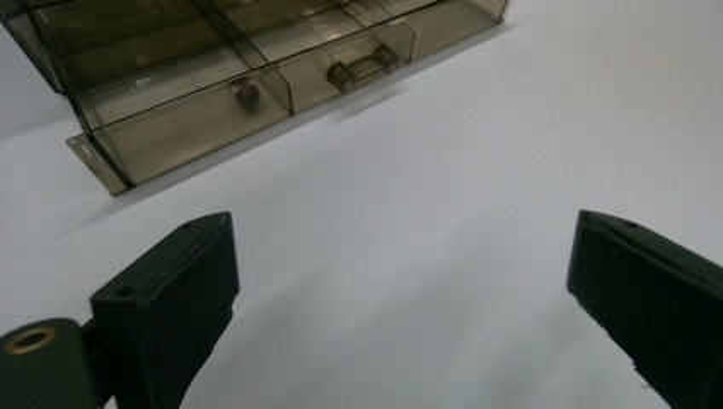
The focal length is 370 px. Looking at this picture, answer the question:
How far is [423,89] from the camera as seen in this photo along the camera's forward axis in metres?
0.189

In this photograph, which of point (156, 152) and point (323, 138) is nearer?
point (156, 152)

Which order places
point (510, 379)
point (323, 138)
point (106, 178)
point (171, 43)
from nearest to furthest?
1. point (510, 379)
2. point (106, 178)
3. point (323, 138)
4. point (171, 43)

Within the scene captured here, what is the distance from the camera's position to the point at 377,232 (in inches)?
5.48

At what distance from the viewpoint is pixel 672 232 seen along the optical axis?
0.143m

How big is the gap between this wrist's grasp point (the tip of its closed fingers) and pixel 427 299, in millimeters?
30

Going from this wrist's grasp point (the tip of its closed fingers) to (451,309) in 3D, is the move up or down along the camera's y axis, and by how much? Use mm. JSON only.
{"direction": "down", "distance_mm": 27}

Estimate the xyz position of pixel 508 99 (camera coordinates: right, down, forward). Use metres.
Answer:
(0.074, -0.053, 0.187)

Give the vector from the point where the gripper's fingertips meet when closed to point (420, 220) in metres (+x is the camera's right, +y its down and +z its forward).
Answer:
(0.013, -0.001, 0.029)

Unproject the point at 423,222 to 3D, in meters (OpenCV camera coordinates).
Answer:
(0.024, 0.007, 0.143)

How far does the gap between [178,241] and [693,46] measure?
11.68 inches

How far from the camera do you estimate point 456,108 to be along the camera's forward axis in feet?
0.594

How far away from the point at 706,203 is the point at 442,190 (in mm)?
110

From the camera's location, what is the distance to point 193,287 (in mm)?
67

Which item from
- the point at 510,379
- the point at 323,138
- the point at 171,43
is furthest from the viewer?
the point at 171,43

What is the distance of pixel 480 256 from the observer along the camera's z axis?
5.32 inches

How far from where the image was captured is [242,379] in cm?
10.9

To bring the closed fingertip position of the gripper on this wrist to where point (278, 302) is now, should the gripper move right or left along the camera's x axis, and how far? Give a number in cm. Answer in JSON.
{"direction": "left", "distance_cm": 3.7}

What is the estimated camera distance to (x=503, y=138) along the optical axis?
0.559ft

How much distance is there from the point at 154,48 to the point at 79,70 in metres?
0.036

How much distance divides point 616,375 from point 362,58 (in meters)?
0.154

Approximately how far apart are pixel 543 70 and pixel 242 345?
20.0cm

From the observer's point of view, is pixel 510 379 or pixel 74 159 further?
pixel 74 159

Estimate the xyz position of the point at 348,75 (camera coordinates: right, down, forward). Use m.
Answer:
(-0.006, -0.057, 0.163)

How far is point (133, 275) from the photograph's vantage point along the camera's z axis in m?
0.060

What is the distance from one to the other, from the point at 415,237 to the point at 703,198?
0.411 ft

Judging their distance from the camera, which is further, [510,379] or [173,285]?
[510,379]
